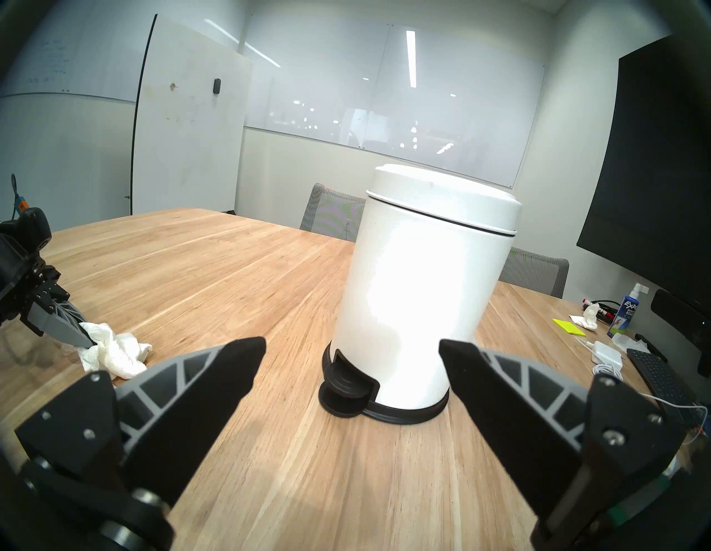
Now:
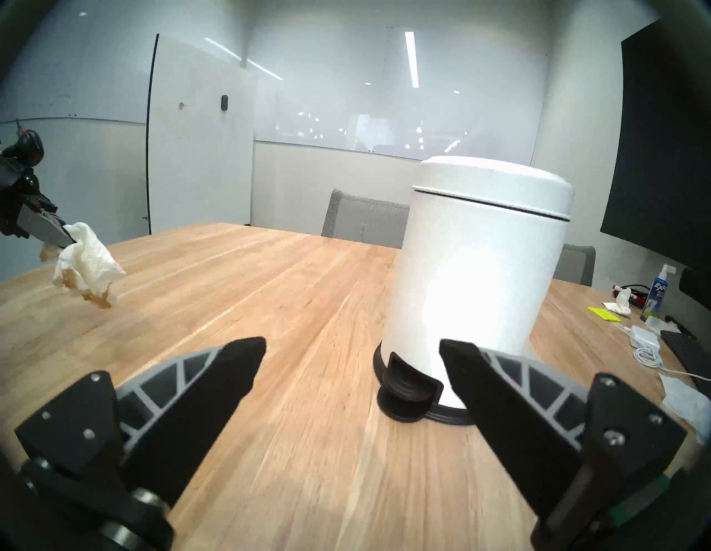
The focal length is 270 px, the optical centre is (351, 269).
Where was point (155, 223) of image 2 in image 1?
[137, 203]
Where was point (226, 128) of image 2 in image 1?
[216, 112]
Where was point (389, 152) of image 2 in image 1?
[379, 150]
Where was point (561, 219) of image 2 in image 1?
[505, 235]
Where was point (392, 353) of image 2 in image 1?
[337, 351]
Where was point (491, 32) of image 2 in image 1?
[491, 39]
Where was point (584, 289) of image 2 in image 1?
[554, 300]
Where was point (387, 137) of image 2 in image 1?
[382, 134]
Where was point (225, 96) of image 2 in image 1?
[218, 79]
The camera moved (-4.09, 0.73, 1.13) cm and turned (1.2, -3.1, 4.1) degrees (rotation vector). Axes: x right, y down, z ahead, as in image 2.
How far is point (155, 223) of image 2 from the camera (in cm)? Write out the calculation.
In image 1: (137, 203)
Lens distortion: too large to triangulate
Estimated depth ≈ 184.9 cm
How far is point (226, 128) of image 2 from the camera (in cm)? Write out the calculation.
In image 1: (216, 112)
Lens distortion: too large to triangulate
Estimated depth ≈ 228.6 cm
